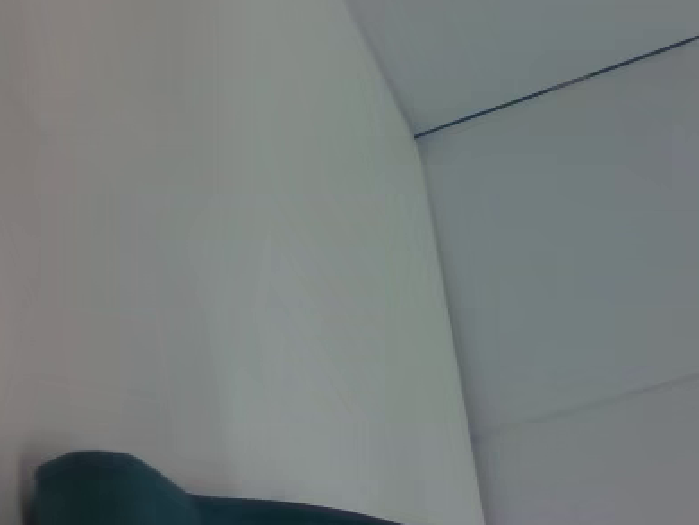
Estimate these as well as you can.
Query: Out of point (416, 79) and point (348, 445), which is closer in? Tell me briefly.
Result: Should be point (348, 445).
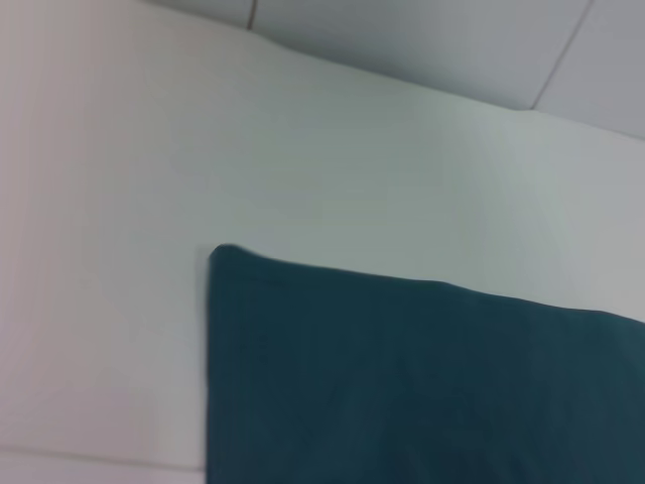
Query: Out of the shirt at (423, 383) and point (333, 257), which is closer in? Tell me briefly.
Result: Should be the shirt at (423, 383).
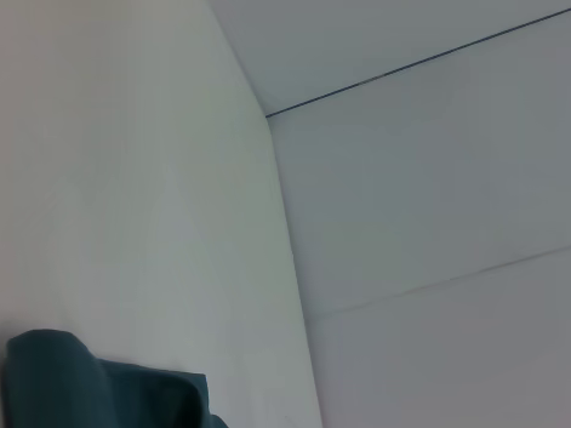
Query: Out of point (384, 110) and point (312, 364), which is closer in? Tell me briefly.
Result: Should be point (312, 364).
